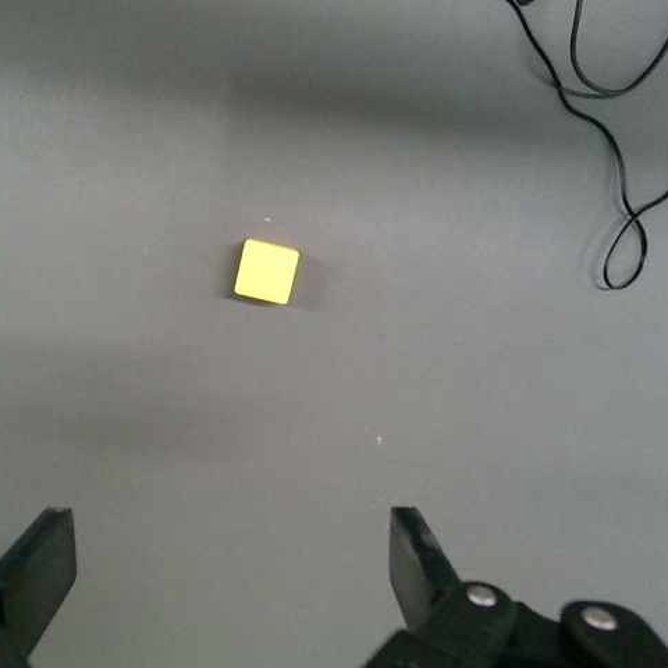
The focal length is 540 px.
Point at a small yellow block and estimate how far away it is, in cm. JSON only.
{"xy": [267, 270], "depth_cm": 48.6}
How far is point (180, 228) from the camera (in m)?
0.533
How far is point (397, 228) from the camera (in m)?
0.531
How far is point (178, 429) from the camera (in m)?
0.574
